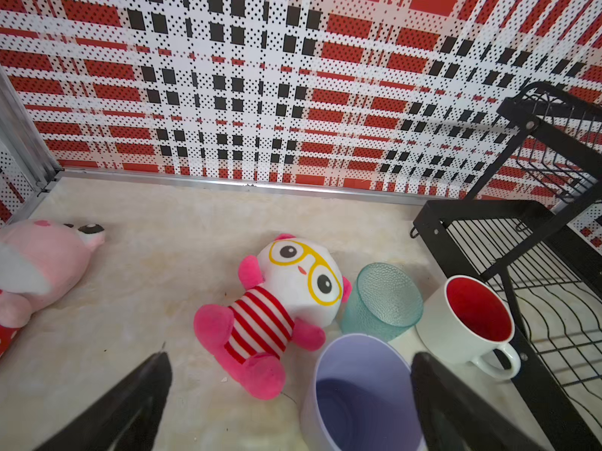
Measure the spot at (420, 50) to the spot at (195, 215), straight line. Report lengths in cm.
Roughly 45.8 centimeters in a straight line.
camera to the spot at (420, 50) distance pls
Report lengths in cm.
Looks like 42.3 centimeters.
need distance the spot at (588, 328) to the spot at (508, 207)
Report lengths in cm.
Somewhere around 23.0 centimeters.
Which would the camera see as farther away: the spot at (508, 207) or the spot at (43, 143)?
The spot at (508, 207) is further away.
